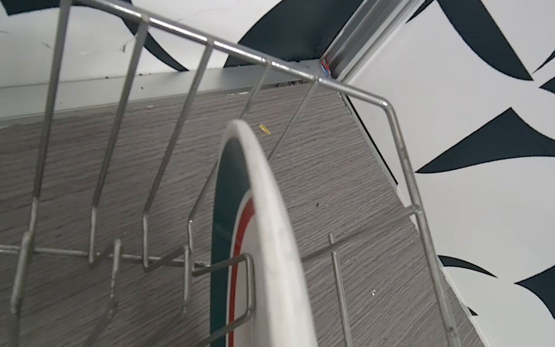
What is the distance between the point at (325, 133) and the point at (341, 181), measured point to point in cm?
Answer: Approximately 4.8 cm.
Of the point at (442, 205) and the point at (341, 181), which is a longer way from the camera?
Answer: The point at (442, 205).
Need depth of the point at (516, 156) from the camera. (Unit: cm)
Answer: Approximately 35.6 cm.
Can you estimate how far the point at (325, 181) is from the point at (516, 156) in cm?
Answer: Approximately 18.3 cm.
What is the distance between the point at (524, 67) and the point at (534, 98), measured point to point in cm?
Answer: Approximately 2.6 cm.
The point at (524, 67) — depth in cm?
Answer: Approximately 34.2 cm.
